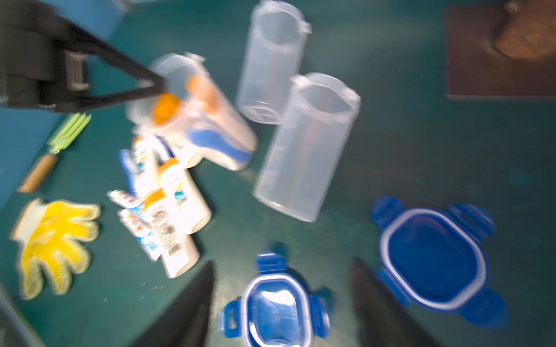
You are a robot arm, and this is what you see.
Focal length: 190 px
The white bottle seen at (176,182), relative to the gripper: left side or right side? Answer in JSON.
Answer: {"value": "left"}
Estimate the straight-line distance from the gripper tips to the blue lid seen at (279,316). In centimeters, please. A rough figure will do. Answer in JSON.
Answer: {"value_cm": 17}
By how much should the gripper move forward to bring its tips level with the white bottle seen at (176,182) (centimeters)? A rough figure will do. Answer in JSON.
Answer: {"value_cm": 19}
